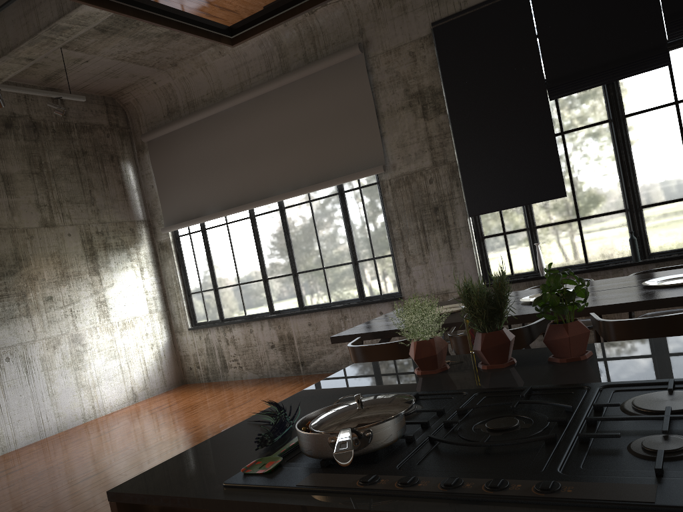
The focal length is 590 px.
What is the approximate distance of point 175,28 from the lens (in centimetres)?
182

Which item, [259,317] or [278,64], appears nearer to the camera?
[278,64]

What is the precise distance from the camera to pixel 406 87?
25.7 feet

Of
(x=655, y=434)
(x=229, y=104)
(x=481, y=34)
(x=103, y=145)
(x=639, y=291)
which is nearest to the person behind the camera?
(x=655, y=434)

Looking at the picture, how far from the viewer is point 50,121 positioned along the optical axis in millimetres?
9295

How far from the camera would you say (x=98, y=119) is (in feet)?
33.0

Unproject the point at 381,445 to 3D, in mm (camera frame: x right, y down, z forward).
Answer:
(89, 382, 1322)

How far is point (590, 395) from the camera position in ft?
4.73

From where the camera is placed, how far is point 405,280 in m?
8.19

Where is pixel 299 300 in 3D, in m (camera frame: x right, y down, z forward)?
(-0.66, 0.40, 9.26)

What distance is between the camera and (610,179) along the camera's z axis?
6795 millimetres

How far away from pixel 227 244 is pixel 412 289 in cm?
348

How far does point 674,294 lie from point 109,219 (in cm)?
858

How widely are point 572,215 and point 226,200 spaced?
532 centimetres

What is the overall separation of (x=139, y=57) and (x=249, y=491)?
8.96 m

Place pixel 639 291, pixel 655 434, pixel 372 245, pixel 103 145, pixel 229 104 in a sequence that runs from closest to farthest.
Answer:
pixel 655 434, pixel 639 291, pixel 372 245, pixel 229 104, pixel 103 145

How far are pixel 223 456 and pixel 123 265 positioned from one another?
30.0 feet

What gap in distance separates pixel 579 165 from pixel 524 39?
1632mm

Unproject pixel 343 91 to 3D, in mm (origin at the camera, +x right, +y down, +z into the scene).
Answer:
(33, -2567, 8242)

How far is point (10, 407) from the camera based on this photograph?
26.7 feet

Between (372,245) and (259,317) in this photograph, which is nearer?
(372,245)

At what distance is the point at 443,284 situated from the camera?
26.0 feet
